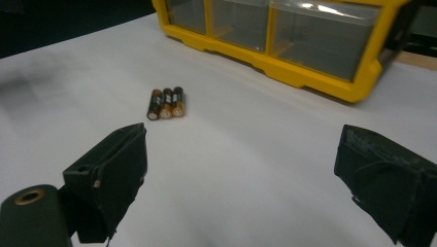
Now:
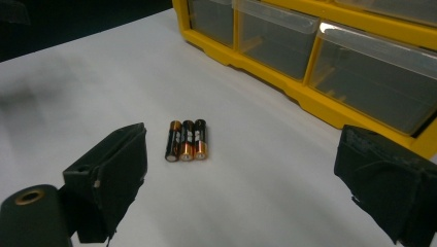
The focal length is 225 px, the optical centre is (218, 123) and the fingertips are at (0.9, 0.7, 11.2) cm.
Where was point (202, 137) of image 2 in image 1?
[179, 98]
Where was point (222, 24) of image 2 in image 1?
[197, 18]
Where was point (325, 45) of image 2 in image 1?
[278, 15]
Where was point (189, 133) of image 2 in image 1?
[168, 96]
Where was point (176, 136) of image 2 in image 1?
[157, 99]
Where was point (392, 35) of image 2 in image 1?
out of view
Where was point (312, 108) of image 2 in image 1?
[276, 74]
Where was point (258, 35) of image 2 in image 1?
[228, 24]
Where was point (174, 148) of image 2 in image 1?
[155, 108]
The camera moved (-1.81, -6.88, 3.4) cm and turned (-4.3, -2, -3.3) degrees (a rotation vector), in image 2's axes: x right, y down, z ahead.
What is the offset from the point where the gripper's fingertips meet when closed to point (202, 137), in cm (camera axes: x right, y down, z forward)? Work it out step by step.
Same point in image 1: (179, 98)
Lens distortion: small
Corrected for the turn = (179, 98) rotated by (4.3, 2, 3.3) degrees = (189, 79)
Parallax in y = 79 - 137 = -58 px
Pixels from centre = 79 - 123 = -44 px
Depth = (focal length · move down - pixels from centre · move ahead) / parallax = (225 · (-6.88) - (-44) · 3.4) / (-58) = (-1548 - (-149.6)) / (-58) = -1398.4 / (-58) = 24.1 cm
Right of the camera = (x - centre x) · depth / focal length = (202 - 218) · 24.1 / 225 = -1.7 cm
Down from the camera = (y - centre y) · depth / focal length = (137 - 123) · 24.1 / 225 = 1.5 cm
From the fingertips = (right, down, depth) - fingertips = (-1.7, 1.5, 24.1) - (0.9, 0.7, 11.2) = (-2.6, 0.8, 12.9) cm
Is that point where the fingertips would close? no
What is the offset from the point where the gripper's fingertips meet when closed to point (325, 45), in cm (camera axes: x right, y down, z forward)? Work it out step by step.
Same point in image 1: (278, 15)
Lens distortion: small
Corrected for the turn = (278, 15) rotated by (4.3, 2, 3.3) degrees = (296, -4)
Parallax in y = -4 - 45 = -49 px
Pixels from centre = -4 - 123 = -127 px
Depth = (focal length · move down - pixels from centre · move ahead) / parallax = (225 · (-6.88) - (-127) · 3.4) / (-49) = (-1548 - (-431.8)) / (-49) = -1116.2 / (-49) = 22.8 cm
Right of the camera = (x - centre x) · depth / focal length = (325 - 218) · 22.8 / 225 = 10.8 cm
Down from the camera = (y - centre y) · depth / focal length = (45 - 123) · 22.8 / 225 = -7.9 cm
From the fingertips = (right, down, depth) - fingertips = (10.8, -7.9, 22.8) - (0.9, 0.7, 11.2) = (9.9, -8.6, 11.6) cm
Is that point where the fingertips would close? no
